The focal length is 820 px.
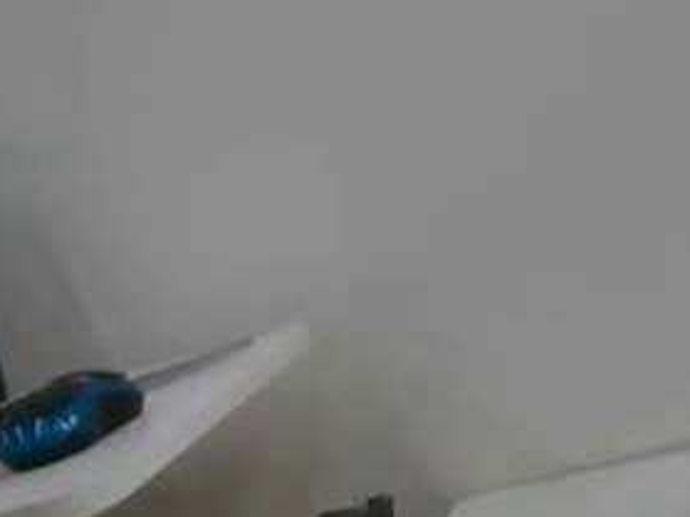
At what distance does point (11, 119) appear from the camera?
2.761ft

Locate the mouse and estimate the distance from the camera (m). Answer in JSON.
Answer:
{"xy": [65, 416], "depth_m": 0.475}

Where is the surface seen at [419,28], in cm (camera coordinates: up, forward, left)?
(19.3, 70.2, -6.5)

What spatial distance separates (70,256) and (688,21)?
0.606 meters

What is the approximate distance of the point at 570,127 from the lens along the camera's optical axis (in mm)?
674

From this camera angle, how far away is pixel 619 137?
0.662 m

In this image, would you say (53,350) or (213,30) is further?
(53,350)

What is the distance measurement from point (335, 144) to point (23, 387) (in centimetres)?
41.0

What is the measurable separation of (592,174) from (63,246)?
19.98 inches

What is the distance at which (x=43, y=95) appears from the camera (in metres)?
0.826

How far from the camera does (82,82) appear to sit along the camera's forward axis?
2.662 feet

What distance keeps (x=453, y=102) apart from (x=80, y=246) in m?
0.387

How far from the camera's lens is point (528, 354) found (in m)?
0.719

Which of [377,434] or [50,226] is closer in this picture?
[377,434]

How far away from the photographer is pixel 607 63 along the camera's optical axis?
65.6 cm

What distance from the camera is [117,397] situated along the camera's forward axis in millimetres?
511

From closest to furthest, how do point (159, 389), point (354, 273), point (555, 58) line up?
point (159, 389)
point (555, 58)
point (354, 273)

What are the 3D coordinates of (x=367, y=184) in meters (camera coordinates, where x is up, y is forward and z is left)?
(0.065, 0.740, -0.023)
